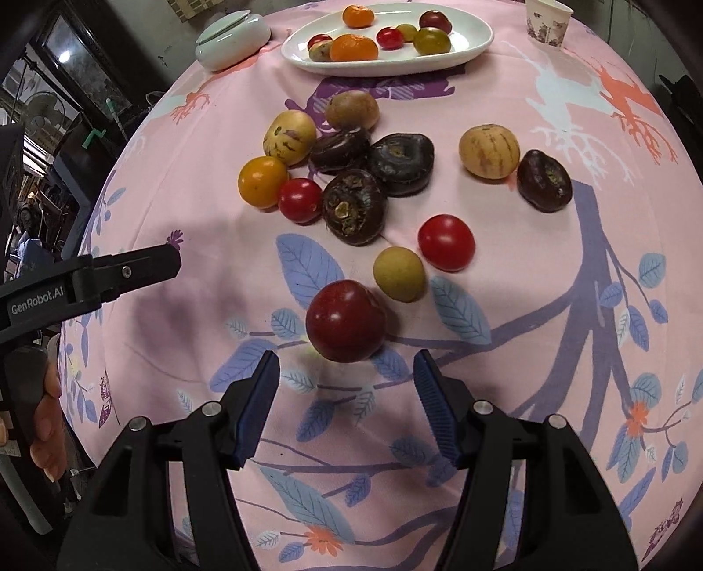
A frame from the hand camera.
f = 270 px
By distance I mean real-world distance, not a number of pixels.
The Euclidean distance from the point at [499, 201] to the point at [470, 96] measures 118 millimeters.
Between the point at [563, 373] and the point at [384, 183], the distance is 159 millimeters.
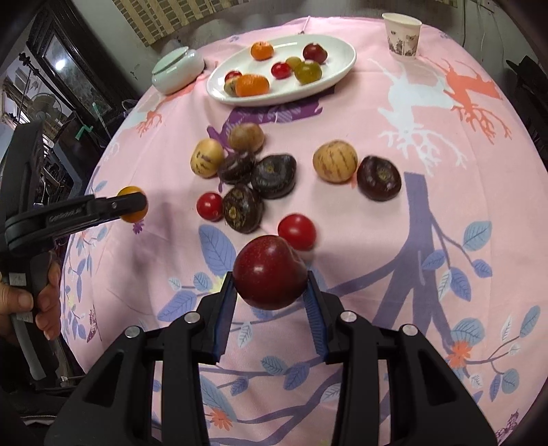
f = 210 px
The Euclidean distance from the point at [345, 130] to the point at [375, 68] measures 170 millimeters.
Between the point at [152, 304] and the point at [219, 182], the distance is 167 millimeters.
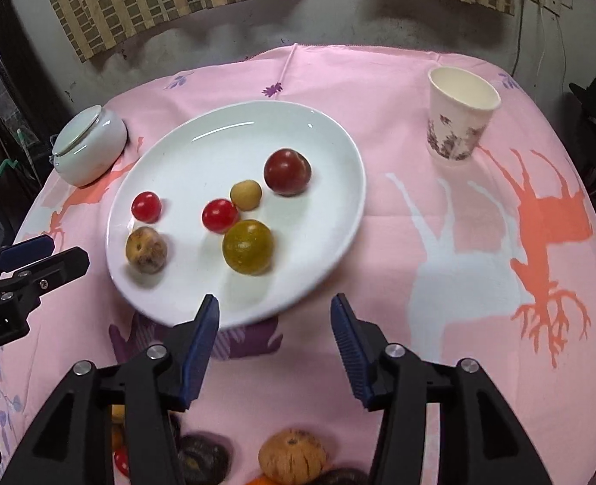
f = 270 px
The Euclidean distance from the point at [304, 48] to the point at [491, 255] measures 431 millimeters.
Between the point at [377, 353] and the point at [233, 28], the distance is 982 millimeters.
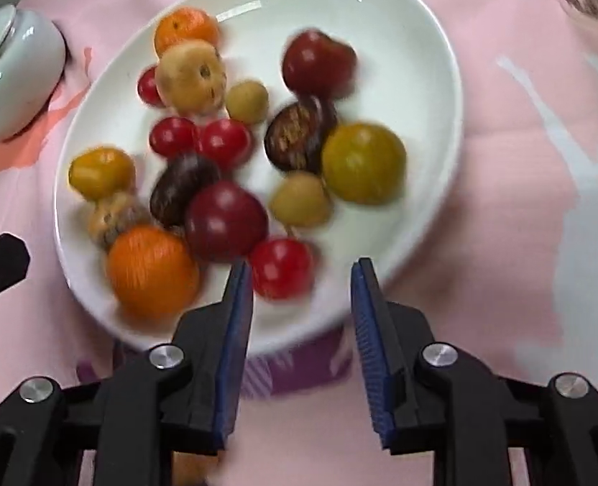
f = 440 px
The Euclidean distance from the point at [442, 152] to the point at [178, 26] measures 195 millimeters.
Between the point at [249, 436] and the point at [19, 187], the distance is 286 millimeters.
